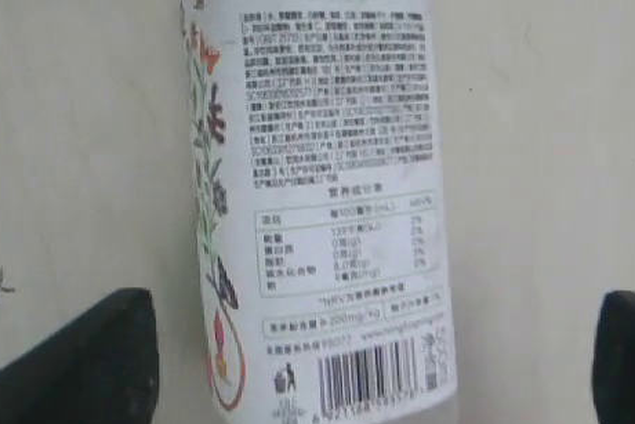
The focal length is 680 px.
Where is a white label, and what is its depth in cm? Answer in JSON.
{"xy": [329, 206], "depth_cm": 15.3}
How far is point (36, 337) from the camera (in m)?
0.184
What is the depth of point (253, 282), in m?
0.152
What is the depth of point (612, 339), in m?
0.112
